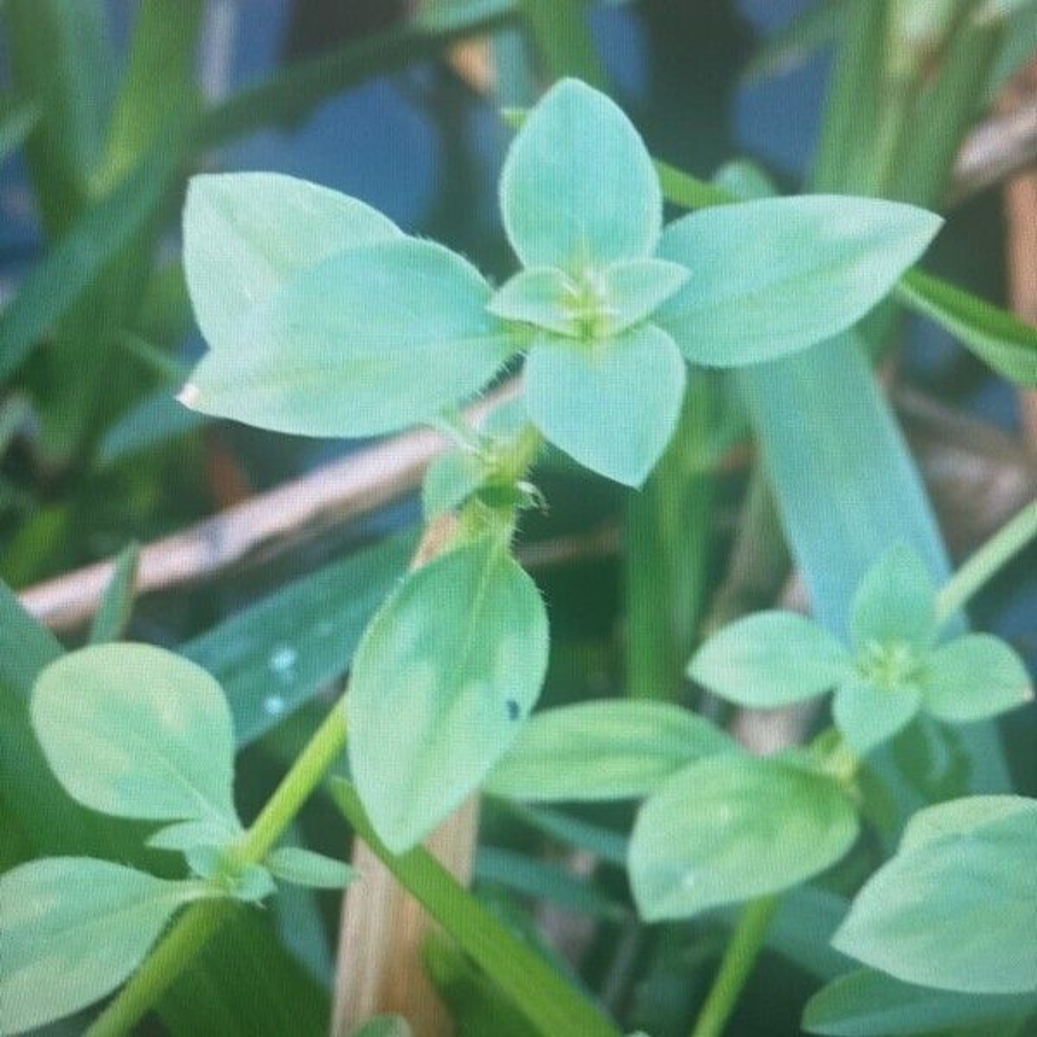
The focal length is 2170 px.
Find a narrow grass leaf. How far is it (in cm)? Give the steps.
Pixel: (116, 598)
Edge pixels: (101, 643), (133, 543)
Size in pixels = √((133 − 101)² + (643 − 543)²) = 105 px
Actual size ≈ 1.2 cm
Depth = focal length × actual size / size in pixels = 2170 × 1.2 / 105 = 24.8 cm
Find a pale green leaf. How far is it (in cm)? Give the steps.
Pixel: (358, 346)
Edge pixels: (182, 394), (483, 308)
Size in pixels = √((483 − 182)² + (394 − 308)²) = 313 px
Actual size ≈ 2.4 cm
Depth = focal length × actual size / size in pixels = 2170 × 2.4 / 313 = 16.6 cm
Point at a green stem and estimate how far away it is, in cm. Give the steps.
Pixel: (223, 909)
Edge pixels: (109, 1034), (344, 712)
Size in pixels = √((344 − 109)² + (1034 − 712)²) = 399 px
Actual size ≈ 3.5 cm
Depth = focal length × actual size / size in pixels = 2170 × 3.5 / 399 = 19.0 cm
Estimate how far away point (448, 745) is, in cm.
16.5
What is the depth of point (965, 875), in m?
0.170
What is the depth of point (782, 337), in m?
0.170
